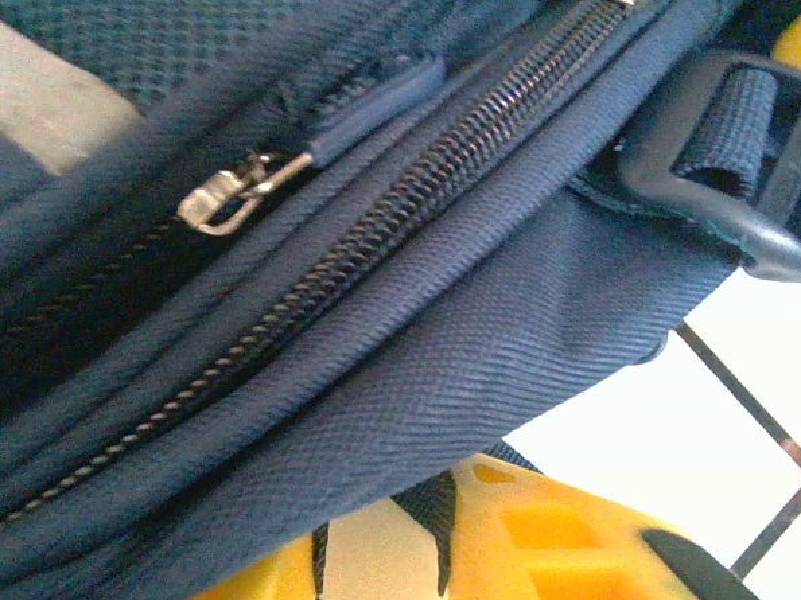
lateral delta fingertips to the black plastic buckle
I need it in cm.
right: 4
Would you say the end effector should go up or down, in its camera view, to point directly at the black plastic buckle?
up
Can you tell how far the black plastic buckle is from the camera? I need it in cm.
6
